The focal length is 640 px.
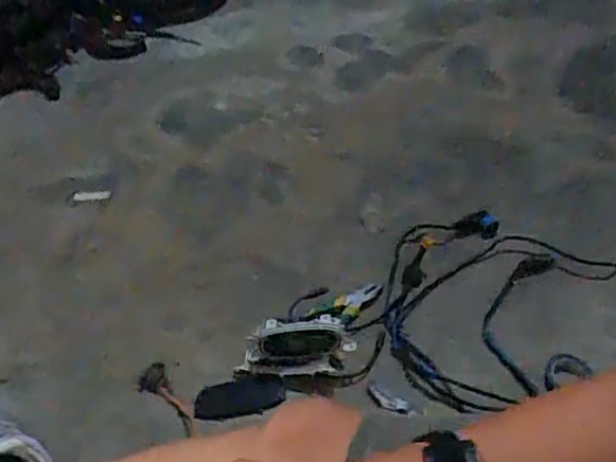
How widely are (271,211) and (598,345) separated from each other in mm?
563

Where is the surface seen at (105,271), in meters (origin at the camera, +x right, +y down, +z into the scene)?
(-0.349, 0.070, 1.107)

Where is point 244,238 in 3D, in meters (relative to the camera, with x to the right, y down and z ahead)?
(-0.113, 0.014, 1.138)

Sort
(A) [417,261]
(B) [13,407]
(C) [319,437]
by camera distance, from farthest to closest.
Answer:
(A) [417,261]
(B) [13,407]
(C) [319,437]

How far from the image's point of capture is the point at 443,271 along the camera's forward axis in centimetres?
107.0

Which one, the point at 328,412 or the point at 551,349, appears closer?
the point at 328,412

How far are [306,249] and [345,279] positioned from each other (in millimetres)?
108

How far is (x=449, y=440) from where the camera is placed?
0.459 meters

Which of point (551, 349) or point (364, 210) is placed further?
point (364, 210)

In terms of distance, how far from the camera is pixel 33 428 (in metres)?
0.927

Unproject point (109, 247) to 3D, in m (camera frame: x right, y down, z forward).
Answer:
(-0.343, 0.028, 1.110)

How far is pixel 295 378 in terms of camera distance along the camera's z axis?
92.6 cm

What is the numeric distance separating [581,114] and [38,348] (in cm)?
97.3

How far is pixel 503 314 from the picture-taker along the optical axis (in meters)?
0.960

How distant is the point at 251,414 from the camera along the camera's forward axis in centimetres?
90.8

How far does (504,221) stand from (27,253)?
830 mm

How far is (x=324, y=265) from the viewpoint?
3.865ft

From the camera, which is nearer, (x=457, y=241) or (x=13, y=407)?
(x=13, y=407)

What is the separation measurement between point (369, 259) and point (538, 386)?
0.380 m

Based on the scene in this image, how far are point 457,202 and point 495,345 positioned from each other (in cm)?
28.0

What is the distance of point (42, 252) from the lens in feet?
3.541

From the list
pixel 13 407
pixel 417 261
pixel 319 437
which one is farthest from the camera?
pixel 417 261

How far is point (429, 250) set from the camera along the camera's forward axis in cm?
109.2
